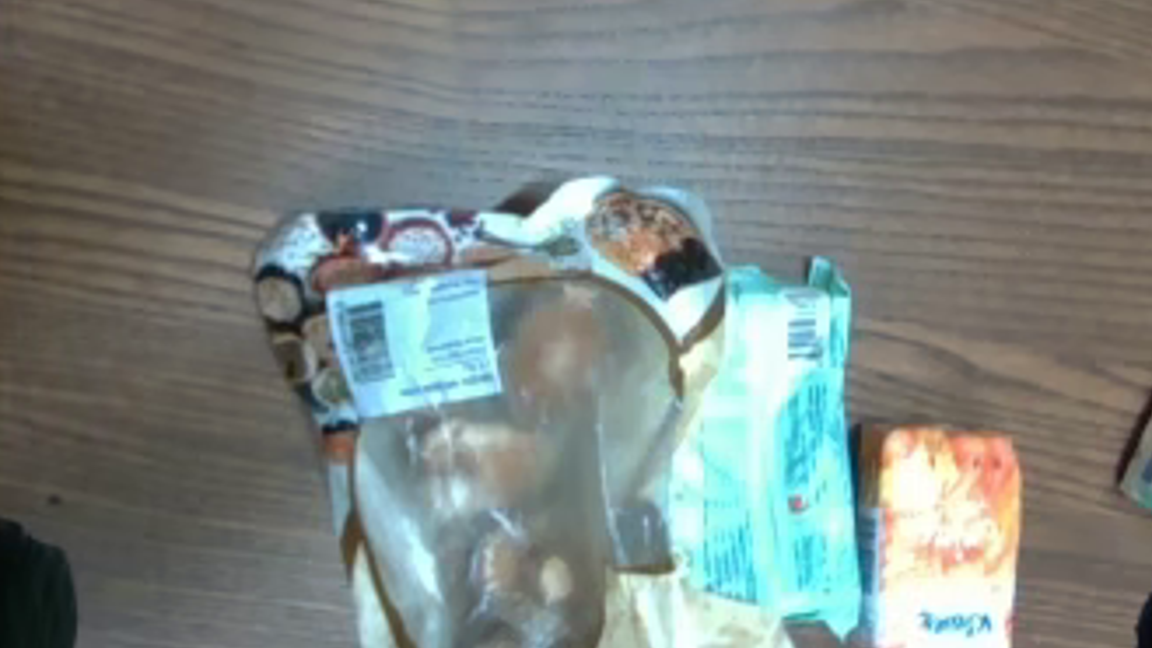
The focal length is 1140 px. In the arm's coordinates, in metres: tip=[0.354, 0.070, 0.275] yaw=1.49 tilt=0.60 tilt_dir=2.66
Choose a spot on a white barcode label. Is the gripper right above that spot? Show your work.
White barcode label: at (418, 355)
Going straight down, the gripper lands at: (369, 376)
Offset right in the picture ≈ 0.013 m
Offset up in the picture ≈ 0.007 m
Picture right, in the arm's axes = (cos(yaw), sin(yaw)) = (cos(1.49), sin(1.49)) = (0.081, 0.997)
Picture up, in the arm's axes = (-sin(yaw), cos(yaw)) = (-0.997, 0.081)
Move = offset right * picture right + offset up * picture up = 0.013 * (0.081, 0.997) + 0.007 * (-0.997, 0.081) = (-0.006, 0.014) m
Target = tip + move = (0.354, 0.070) + (-0.006, 0.014) = (0.348, 0.084) m
Distance to move = sqrt((-0.006)^2 + 0.014^2) = 0.015 m
Lined up (within 0.02 m)? 0.015 < 0.02, so yes
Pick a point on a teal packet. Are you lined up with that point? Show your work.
Teal packet: at (758, 471)
Going straight down, the gripper lands at: (369, 376)
Offset right in the picture ≈ 0.127 m
Offset up in the picture ≈ -0.032 m
Picture right, in the arm's axes = (cos(yaw), sin(yaw)) = (cos(1.49), sin(1.49)) = (0.081, 0.997)
Picture up, in the arm's axes = (-sin(yaw), cos(yaw)) = (-0.997, 0.081)
Move = offset right * picture right + offset up * picture up = 0.127 * (0.081, 0.997) + (-0.032) * (-0.997, 0.081) = (0.042, 0.124) m
Target = tip + move = (0.354, 0.070) + (0.042, 0.124) = (0.396, 0.194) m
Distance to move = sqrt(0.042^2 + 0.124^2) = 0.131 m
Lined up (within 0.02 m)? 0.131 >= 0.02, so no
